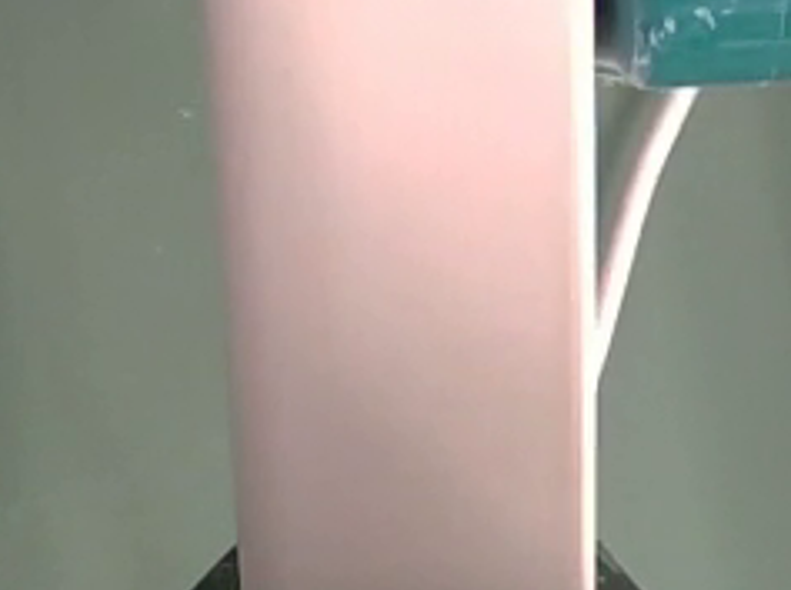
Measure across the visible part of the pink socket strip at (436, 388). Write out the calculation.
Physical span: about 2.5 cm
Edge pixels: (234, 390), (587, 388)
Span in the image = sqrt((587 - 234)^2 + (390 - 388)^2) = 353 px
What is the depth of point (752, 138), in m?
0.40
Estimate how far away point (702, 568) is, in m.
0.38
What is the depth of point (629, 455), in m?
0.35
